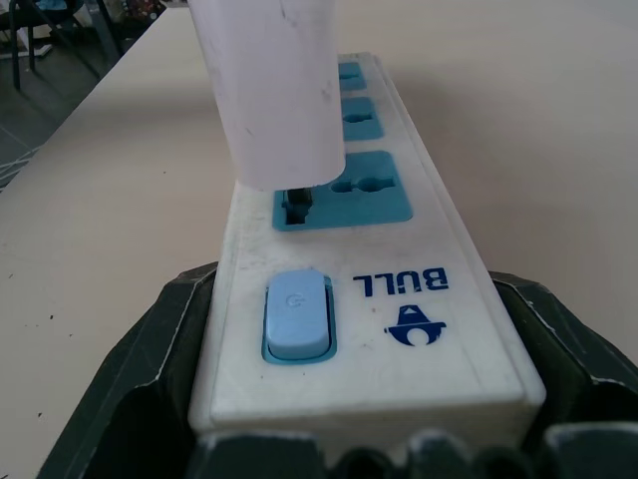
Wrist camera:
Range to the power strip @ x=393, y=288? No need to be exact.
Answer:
3 inches
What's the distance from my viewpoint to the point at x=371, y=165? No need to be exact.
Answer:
4 inches
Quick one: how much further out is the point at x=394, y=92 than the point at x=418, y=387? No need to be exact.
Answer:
3 inches
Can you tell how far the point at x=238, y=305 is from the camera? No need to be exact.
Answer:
3 inches
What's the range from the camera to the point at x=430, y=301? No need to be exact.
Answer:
3 inches
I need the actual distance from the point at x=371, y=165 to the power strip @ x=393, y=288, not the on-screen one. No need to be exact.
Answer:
2 inches
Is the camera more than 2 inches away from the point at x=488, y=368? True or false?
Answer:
true
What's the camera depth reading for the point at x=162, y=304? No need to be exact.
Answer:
3 inches
